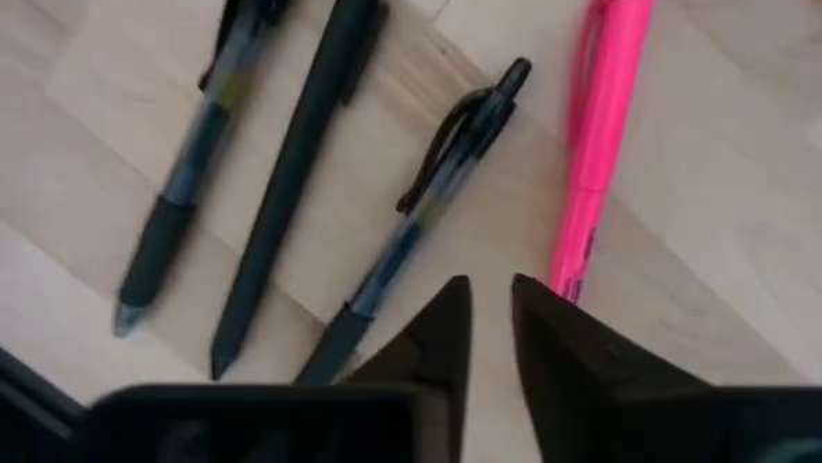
Prompt: Does nudging the dark pen at (358, 13) toward the right edge of the picture mean closing in on the pink pen at (621, 4) sideways?
Response: Yes

Prompt: Which side of the pink pen at (621, 4) is the inner side, facing the dark pen at (358, 13), in the image, left or right?
Response: Left

